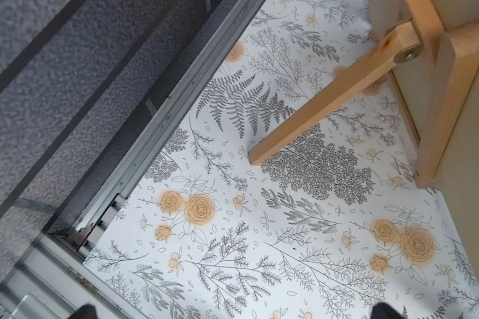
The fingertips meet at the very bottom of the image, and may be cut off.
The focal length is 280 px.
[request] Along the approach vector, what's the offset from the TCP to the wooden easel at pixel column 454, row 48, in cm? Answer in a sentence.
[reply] To be level with the wooden easel at pixel column 454, row 48, the gripper must still advance 10.0 cm.
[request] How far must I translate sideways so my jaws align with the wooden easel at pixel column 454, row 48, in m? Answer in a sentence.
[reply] I need to move sideways to line up with the wooden easel at pixel column 454, row 48, and the move is 0.123 m to the right.
